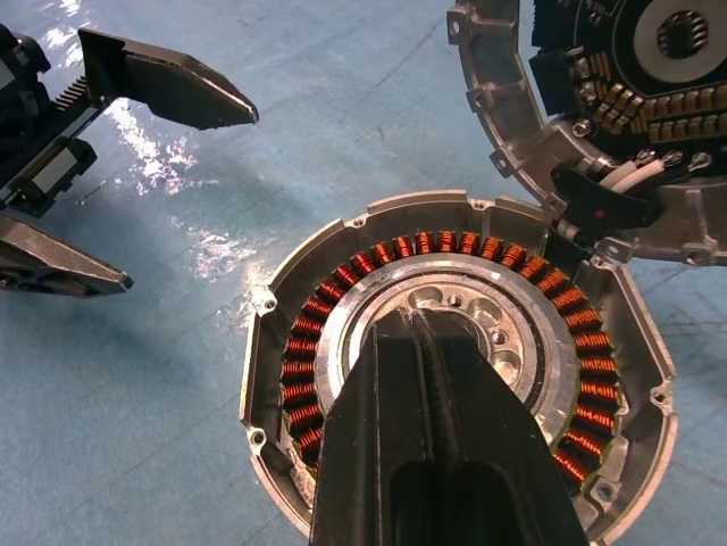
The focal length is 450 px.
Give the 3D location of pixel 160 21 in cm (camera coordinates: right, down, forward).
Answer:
(-13.4, -16.9, 29.8)

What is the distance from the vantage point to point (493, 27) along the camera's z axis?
10.0cm

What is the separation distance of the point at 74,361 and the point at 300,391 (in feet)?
0.317

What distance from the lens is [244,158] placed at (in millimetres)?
205

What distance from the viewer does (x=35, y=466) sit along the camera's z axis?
5.38 inches

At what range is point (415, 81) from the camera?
216 millimetres

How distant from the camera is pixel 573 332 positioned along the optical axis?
0.109 m

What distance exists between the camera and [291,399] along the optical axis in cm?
11.1

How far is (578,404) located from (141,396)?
128 mm

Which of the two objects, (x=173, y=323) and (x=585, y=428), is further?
(x=173, y=323)

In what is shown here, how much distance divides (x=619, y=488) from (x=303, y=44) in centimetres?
25.2

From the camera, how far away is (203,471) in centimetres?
12.8

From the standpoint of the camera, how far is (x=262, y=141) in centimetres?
21.0

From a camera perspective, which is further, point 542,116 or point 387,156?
point 387,156

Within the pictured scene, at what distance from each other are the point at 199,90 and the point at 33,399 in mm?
123

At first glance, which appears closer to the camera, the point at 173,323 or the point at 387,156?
the point at 173,323

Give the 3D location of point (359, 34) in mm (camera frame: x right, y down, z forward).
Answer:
(0, -132, 249)

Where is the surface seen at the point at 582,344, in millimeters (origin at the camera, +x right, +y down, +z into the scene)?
(53, 17, 107)

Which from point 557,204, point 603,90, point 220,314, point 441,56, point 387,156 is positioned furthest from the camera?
point 441,56

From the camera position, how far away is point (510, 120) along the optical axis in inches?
4.41

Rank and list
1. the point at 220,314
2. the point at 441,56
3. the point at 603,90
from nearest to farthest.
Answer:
the point at 603,90 < the point at 220,314 < the point at 441,56

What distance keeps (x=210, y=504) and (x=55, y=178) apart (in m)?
0.130

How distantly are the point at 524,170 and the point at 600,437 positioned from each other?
67 mm
